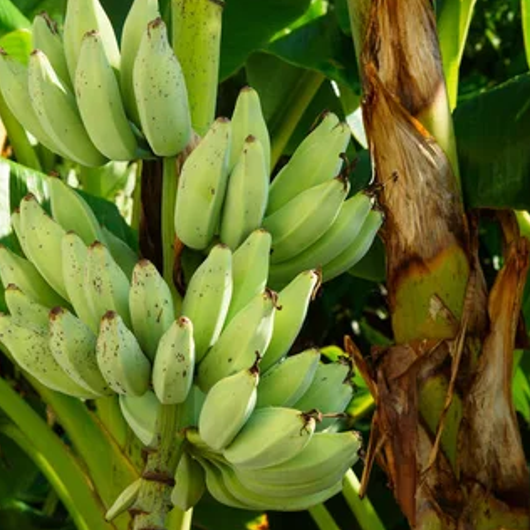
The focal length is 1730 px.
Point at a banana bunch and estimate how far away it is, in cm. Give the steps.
Position in the image: (277, 203)
Endpoints: (185, 161), (374, 235)
Apparent size = sqrt((374 - 185)**2 + (235 - 161)**2) = 203 px
Actual size ~ 19.2 cm
Distance = focal length * actual size / apparent size = 1730 * 19.2 / 203 = 163.6 cm
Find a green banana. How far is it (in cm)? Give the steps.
Position in the image: (161, 93)
Endpoints: (151, 22), (170, 155)
Apparent size = sqrt((170 - 151)**2 + (155 - 22)**2) = 134 px
Actual size ~ 12.3 cm
Distance = focal length * actual size / apparent size = 1730 * 12.3 / 134 = 158.8 cm
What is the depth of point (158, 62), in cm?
157.4
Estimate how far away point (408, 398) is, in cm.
170.1
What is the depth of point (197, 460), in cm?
160.2
